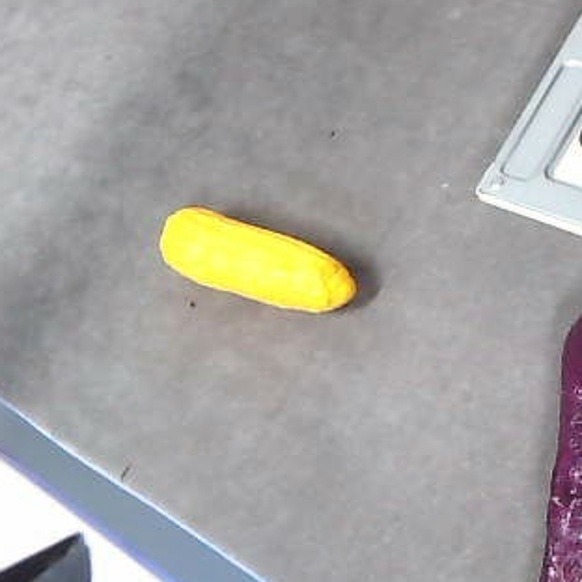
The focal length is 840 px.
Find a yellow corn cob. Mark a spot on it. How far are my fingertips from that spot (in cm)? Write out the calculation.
Where the fingertips would meet: at (390, 555), depth ~ 13.4 cm
Yellow corn cob: at (224, 254), depth ~ 48.4 cm
Forward = object depth - fingertip depth = 48.4 - 13.4 = 35.0 cm
Right of the fingertips ~ -9.6 cm
Down from the fingertips ~ -10.6 cm
Straight-line distance = sqrt(forward**2 + right**2 + down**2) = sqrt(35.0**2 + (-9.6)**2 + (-10.6)**2) = 37.8 cm
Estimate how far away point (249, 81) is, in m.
0.57
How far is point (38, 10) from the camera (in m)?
0.68
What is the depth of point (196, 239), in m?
0.49
